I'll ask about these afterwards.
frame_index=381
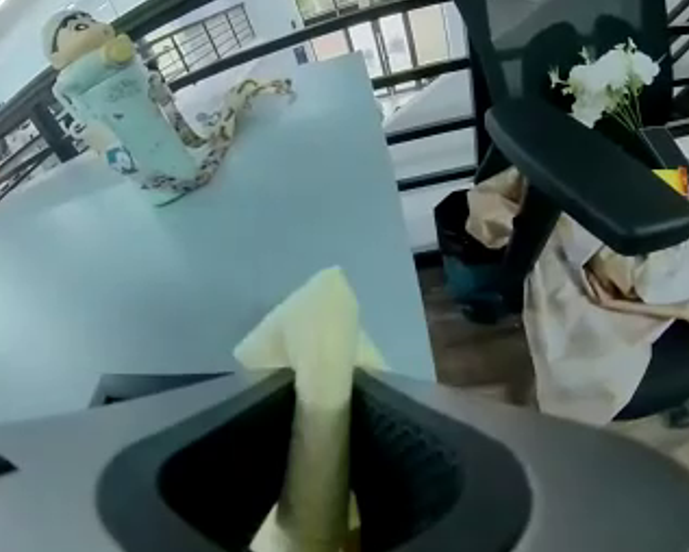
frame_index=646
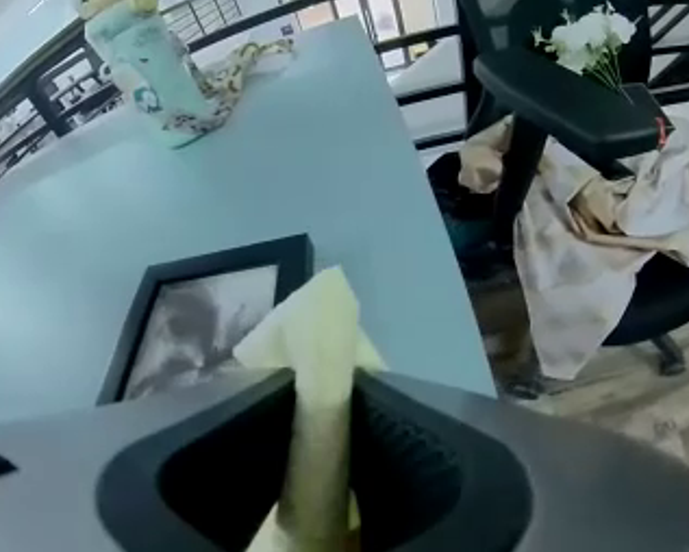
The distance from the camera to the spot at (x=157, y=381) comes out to 15 cm.
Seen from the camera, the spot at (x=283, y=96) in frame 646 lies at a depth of 34 cm.
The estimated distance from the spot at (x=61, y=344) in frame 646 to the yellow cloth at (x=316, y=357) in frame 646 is 21 cm.
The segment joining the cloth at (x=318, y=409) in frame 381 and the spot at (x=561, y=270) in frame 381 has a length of 47 cm.
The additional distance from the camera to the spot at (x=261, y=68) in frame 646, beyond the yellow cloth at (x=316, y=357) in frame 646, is 33 cm.
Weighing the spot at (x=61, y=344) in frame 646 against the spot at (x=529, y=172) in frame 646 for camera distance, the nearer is the spot at (x=61, y=344) in frame 646.
